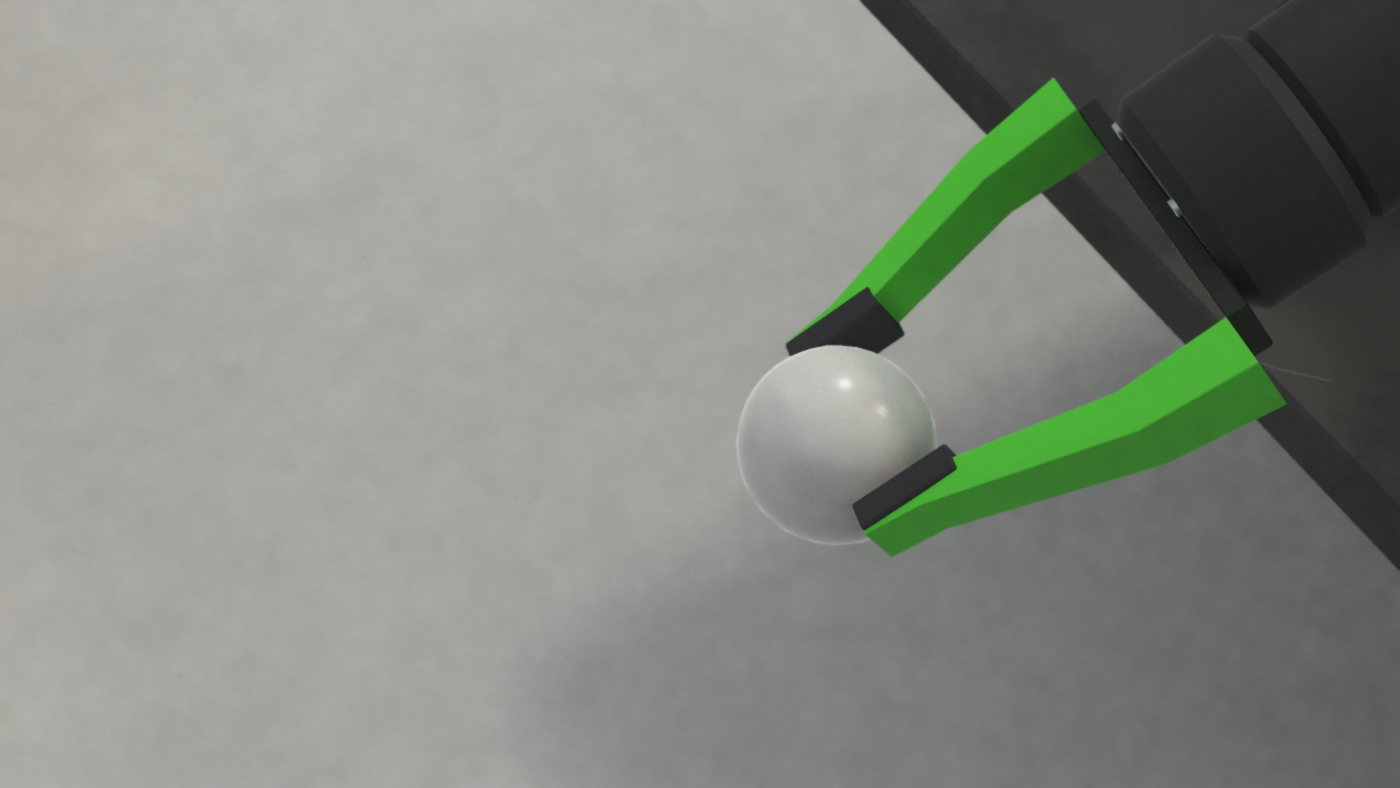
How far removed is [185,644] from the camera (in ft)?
4.227

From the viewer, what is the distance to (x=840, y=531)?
17.62 inches

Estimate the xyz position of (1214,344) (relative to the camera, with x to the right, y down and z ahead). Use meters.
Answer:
(0.125, -0.012, 0.394)

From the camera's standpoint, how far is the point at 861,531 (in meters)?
0.448

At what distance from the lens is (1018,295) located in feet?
4.760

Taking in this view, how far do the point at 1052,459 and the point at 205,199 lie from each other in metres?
1.272

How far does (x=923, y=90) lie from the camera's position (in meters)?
1.586

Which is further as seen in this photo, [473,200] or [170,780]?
[473,200]

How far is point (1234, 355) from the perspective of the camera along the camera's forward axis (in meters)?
0.389

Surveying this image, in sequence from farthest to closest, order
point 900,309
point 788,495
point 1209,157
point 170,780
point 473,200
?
point 473,200 > point 170,780 > point 900,309 > point 788,495 > point 1209,157

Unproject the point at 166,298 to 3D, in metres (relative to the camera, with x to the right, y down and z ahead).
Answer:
(-0.483, -0.086, 1.473)

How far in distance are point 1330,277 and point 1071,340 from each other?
2.472ft

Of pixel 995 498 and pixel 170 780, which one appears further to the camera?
pixel 170 780

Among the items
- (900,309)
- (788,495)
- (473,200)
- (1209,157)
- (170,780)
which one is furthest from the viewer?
(473,200)

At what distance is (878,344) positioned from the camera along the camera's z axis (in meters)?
0.480

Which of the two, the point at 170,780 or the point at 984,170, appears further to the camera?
the point at 170,780

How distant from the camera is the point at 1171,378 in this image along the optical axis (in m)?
0.397

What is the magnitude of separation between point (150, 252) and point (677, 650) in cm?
63.3

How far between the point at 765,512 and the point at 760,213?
106.9 centimetres

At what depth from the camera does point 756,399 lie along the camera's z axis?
1.488 ft

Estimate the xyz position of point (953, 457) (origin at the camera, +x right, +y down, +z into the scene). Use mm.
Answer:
(66, 17, 426)

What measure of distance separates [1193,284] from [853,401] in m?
0.289

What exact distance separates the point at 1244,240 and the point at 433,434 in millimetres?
1054
